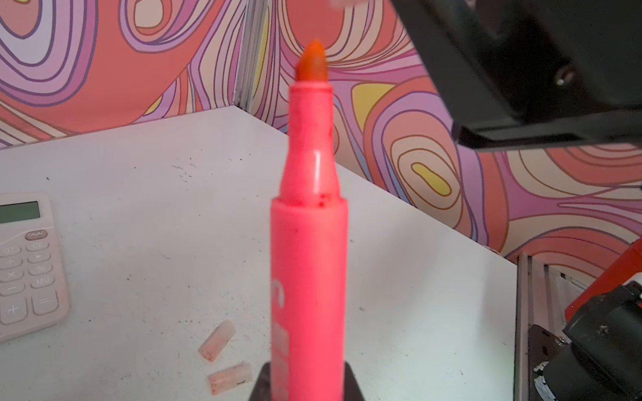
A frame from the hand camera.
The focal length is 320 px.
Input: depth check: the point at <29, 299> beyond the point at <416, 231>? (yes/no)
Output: no
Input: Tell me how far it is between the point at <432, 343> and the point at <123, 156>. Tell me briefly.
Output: Somewhere around 52.0 centimeters.
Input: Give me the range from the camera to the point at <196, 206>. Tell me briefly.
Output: It's about 46.5 centimeters away.
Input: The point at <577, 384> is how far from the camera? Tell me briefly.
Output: Roughly 34.6 centimeters.
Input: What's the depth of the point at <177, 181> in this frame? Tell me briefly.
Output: Estimated at 49.8 centimeters.
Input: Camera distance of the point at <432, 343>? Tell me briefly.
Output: The camera is 40.2 centimeters from the point at <432, 343>.
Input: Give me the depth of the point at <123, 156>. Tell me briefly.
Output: Approximately 50.5 centimeters.
